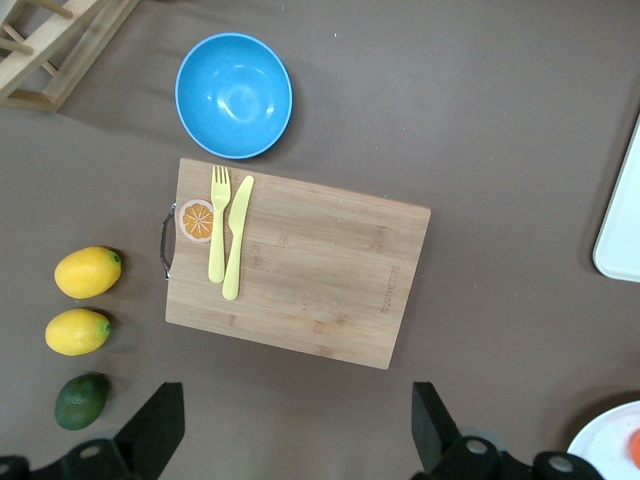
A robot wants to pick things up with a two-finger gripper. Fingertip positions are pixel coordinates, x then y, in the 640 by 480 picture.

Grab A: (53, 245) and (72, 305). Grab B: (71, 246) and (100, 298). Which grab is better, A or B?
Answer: B

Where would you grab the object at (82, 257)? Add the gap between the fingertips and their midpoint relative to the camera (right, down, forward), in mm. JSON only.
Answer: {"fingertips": [[76, 242], [110, 296]], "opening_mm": 86, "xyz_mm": [-317, 36, 532]}

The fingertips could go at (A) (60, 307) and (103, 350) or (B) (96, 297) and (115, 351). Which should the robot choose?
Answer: A

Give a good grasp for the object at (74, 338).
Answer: [[61, 304], [102, 352]]

